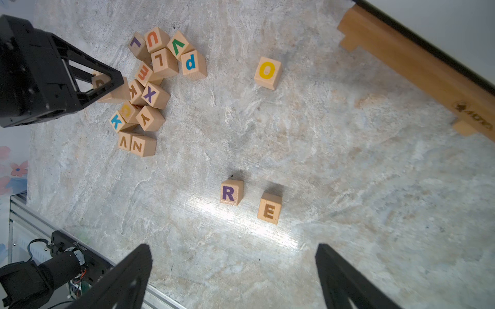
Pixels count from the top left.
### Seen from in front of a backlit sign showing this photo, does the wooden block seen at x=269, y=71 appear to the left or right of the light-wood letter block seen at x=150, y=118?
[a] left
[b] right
[b] right

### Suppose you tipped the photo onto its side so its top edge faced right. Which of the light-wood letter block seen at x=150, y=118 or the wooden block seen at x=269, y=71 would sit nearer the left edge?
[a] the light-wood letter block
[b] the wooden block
[a] the light-wood letter block

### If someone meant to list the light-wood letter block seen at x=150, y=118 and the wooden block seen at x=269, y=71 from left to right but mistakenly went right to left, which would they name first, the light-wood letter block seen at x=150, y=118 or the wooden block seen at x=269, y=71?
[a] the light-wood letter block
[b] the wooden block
[b] the wooden block

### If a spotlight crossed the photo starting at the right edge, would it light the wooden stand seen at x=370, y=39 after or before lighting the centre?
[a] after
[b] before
[b] before

